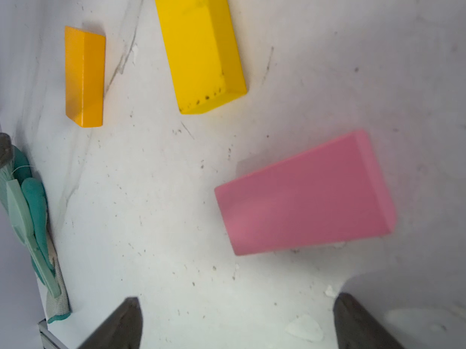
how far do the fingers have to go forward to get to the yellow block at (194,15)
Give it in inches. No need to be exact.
Estimated 2 in.

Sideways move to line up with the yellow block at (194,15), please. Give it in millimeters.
Roughly 18 mm to the left.

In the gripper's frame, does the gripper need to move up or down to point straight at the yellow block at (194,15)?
Shift up.

